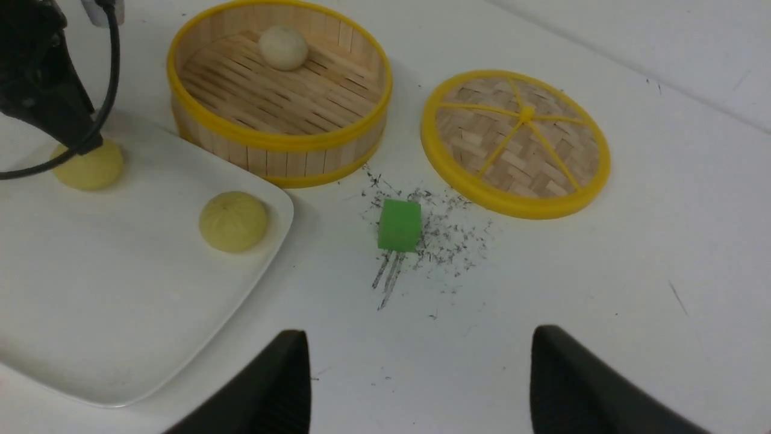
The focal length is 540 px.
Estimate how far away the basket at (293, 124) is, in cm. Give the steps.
Actual size ≈ 22.6 cm
Edges: (176, 35), (381, 135)
Size in pixels = √((381 − 176)² + (135 − 35)²) = 228 px
Distance = focal length × actual size ÷ size in pixels = 540 × 22.6 ÷ 228 = 53.5 cm
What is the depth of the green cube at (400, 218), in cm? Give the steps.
Actual size ≈ 4.7 cm
Edges: (397, 250), (403, 201)
Size in pixels = √((403 − 397)² + (250 − 201)²) = 49 px
Distance = focal length × actual size ÷ size in pixels = 540 × 4.7 ÷ 49 = 51.8 cm
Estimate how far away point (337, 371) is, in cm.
43.8
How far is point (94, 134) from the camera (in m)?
0.418
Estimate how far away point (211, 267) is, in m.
0.469
